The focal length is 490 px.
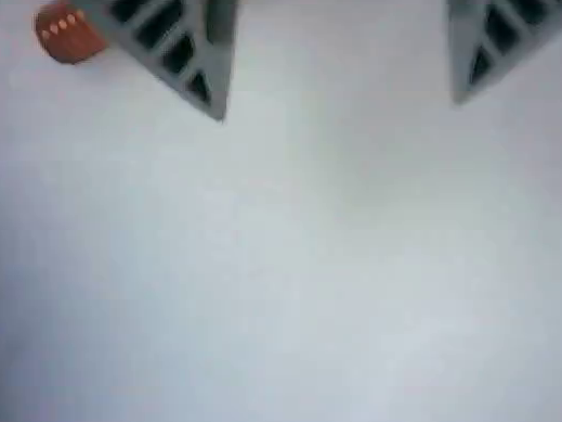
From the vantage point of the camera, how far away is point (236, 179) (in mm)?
166

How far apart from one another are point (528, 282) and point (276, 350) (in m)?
0.09

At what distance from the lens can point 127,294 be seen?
0.522 feet

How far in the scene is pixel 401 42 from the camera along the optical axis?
178 millimetres

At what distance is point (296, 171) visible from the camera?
167 mm

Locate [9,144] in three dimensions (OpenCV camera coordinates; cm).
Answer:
(-9.1, -2.2, 16.3)

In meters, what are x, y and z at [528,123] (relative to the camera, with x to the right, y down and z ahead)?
(0.089, -0.031, 0.178)

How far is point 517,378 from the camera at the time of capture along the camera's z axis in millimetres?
165

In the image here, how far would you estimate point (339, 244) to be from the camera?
166mm

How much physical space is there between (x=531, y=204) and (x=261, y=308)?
10.0cm

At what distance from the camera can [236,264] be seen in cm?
16.2

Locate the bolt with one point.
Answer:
(66, 30)

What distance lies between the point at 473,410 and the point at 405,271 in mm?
48

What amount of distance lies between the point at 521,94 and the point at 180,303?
0.14 metres

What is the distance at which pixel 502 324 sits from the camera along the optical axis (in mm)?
167
